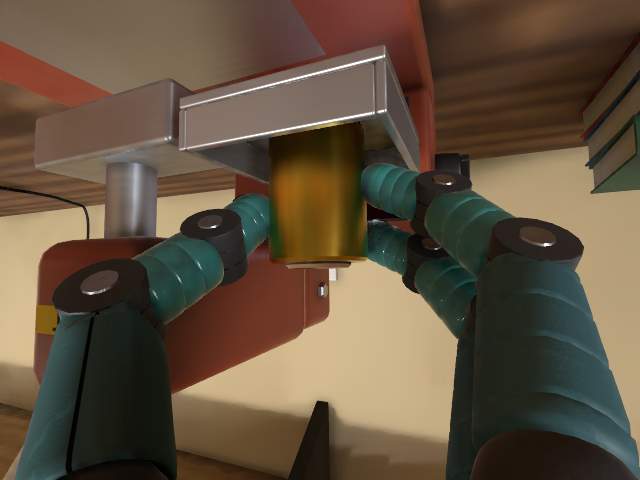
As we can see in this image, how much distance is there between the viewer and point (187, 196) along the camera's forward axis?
745mm

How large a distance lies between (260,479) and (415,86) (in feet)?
2.208

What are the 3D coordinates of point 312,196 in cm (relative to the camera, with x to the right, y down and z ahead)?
(-0.2, -1.4, 10.8)

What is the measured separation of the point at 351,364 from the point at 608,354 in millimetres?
356

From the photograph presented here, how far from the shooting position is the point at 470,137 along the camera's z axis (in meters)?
0.417

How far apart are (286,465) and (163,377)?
66.7 centimetres

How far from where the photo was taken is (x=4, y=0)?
0.512 feet

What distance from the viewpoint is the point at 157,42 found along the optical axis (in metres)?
0.187

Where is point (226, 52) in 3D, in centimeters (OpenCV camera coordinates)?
(-5.4, -10.8, 19.6)

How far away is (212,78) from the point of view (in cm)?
22.3

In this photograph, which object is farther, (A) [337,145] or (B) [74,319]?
(A) [337,145]

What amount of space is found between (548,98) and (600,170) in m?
0.085

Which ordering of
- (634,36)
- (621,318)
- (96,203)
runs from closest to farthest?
1. (634,36)
2. (621,318)
3. (96,203)

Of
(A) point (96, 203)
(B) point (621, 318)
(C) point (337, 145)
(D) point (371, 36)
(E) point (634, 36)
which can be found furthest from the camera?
(A) point (96, 203)

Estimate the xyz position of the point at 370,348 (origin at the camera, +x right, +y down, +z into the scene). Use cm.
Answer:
(8.4, 18.1, 56.7)

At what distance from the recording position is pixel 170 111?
13.3cm

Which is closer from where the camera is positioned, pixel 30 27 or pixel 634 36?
pixel 30 27

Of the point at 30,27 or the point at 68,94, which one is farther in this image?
the point at 68,94

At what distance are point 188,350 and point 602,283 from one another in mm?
528

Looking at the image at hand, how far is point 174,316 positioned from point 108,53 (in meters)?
0.185

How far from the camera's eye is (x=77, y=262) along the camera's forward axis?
0.140 metres

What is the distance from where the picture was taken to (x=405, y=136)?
109 millimetres

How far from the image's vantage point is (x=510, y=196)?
50.0 centimetres
